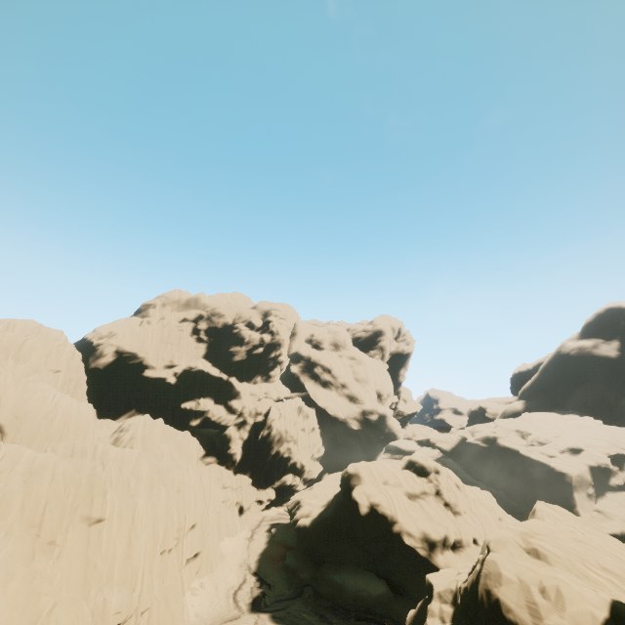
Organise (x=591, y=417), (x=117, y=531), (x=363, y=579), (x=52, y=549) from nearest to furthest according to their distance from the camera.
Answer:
1. (x=52, y=549)
2. (x=117, y=531)
3. (x=363, y=579)
4. (x=591, y=417)

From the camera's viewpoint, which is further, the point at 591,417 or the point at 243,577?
the point at 591,417

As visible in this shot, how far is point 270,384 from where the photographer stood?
61.0m

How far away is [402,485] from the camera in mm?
32875

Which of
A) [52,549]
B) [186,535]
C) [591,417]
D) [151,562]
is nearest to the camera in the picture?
[52,549]

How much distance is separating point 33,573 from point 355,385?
68.0 meters

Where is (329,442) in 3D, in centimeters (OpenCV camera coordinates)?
(371, 2826, 6775)

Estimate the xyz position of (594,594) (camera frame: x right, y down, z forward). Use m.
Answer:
(11.55, 11.55, 12.81)

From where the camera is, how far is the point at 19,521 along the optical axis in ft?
58.7

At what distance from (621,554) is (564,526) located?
2519 millimetres

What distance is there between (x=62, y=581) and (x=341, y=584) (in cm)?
2251

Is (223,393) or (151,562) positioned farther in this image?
(223,393)

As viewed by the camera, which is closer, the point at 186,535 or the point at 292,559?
the point at 186,535

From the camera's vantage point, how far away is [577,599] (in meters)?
12.8

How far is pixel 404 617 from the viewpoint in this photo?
1027 inches

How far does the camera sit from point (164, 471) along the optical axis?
112 ft

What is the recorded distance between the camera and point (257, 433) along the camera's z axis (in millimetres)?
53500

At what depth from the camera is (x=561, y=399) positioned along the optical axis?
3137 inches

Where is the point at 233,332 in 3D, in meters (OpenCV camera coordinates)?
(-15.93, 4.06, 63.34)

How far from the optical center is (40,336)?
4625 cm

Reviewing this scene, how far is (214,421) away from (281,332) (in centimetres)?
2082

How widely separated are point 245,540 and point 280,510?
14038mm

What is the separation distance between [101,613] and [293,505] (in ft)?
96.7
